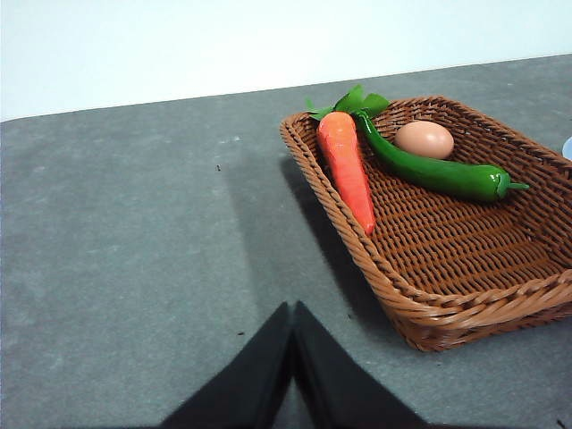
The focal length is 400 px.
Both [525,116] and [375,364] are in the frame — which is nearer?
[375,364]

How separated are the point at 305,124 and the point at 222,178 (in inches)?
4.41

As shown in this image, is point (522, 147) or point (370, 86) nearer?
point (522, 147)

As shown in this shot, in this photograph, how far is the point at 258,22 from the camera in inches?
25.91

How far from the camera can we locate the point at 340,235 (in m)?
0.25

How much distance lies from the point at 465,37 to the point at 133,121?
0.60 metres

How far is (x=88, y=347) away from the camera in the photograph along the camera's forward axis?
0.27 metres

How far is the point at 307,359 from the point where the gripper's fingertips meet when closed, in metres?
0.04

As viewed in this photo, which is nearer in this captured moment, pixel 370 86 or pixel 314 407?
pixel 314 407

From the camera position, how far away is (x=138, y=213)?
0.40 meters

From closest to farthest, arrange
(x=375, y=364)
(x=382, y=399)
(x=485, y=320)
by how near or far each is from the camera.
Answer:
1. (x=382, y=399)
2. (x=485, y=320)
3. (x=375, y=364)

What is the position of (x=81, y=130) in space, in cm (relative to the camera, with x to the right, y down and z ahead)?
(-31.2, -12.6, 60.4)

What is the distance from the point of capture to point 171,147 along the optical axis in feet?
1.75

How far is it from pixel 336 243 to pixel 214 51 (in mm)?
465

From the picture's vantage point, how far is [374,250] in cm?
23.4

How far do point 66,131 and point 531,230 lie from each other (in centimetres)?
60.6

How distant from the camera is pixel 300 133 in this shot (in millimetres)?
406

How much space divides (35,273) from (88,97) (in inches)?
16.56

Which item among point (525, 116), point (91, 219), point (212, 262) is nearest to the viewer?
point (212, 262)

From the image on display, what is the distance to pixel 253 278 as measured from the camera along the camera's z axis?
12.37 inches

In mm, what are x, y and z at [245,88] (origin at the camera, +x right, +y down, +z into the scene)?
(-83, -222, 711)

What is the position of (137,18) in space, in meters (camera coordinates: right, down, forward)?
(-0.234, -0.297, 0.615)

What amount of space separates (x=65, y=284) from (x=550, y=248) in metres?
0.37

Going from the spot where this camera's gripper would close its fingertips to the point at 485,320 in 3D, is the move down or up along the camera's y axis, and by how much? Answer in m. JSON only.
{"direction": "down", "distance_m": 0.020}

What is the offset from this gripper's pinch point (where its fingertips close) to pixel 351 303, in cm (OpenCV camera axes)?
(4.1, 3.3, 16.4)

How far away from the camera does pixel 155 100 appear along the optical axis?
0.69 m

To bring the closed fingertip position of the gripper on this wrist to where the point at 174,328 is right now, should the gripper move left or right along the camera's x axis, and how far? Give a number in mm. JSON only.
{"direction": "left", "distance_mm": 81}
